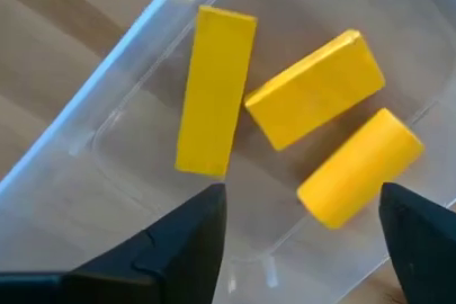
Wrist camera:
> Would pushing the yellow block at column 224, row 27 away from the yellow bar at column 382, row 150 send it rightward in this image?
no
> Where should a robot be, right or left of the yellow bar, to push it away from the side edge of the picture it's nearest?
right
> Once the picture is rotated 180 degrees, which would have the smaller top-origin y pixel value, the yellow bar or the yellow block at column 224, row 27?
the yellow bar
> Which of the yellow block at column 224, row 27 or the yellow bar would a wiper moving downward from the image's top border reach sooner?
the yellow block
